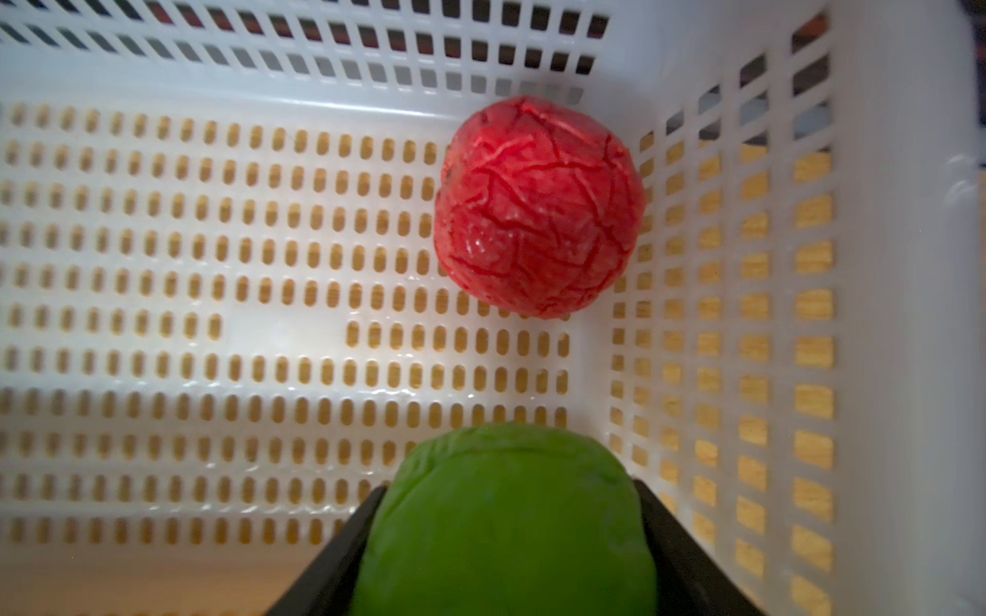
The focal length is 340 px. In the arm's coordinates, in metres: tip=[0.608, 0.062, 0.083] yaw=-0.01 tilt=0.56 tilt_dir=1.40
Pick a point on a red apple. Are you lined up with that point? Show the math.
Red apple: pixel (538, 208)
Going straight down, the gripper lands at: (487, 439)
Offset right in the picture ≈ 0.008 m
Offset up in the picture ≈ 0.074 m
Picture right, in the arm's axes = (cos(yaw), sin(yaw)) = (cos(-0.01), sin(-0.01)) = (1.000, -0.010)
Picture up, in the arm's axes = (-sin(yaw), cos(yaw)) = (0.010, 1.000)
Move = offset right · picture right + offset up · picture up = 0.008 · (1.000, -0.010) + 0.074 · (0.010, 1.000) = (0.009, 0.074) m
New position = tip + move = (0.608, 0.062) + (0.009, 0.074) = (0.617, 0.136) m
Length of the move = √(0.009² + 0.074²) = 0.075 m
Lined up (within 0.02 m)? 0.075 ≥ 0.02, so no
